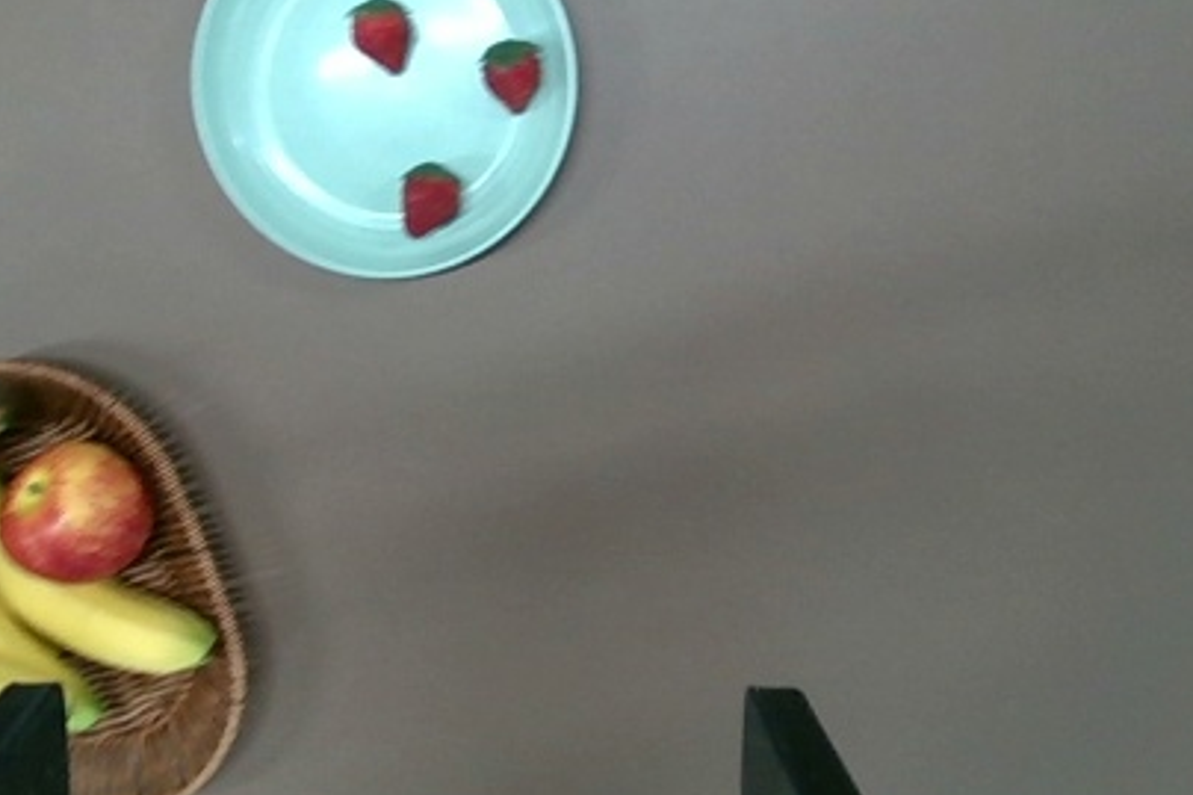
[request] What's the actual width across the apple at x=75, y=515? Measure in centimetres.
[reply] About 7.2 cm
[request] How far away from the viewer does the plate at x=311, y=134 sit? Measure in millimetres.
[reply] About 603 mm
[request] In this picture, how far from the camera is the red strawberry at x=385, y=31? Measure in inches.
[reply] About 22.6 in
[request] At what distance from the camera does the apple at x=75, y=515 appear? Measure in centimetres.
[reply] About 58.3 cm
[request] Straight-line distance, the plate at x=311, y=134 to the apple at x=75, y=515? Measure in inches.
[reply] About 9.1 in
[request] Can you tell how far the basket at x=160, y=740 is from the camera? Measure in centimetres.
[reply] About 66.2 cm
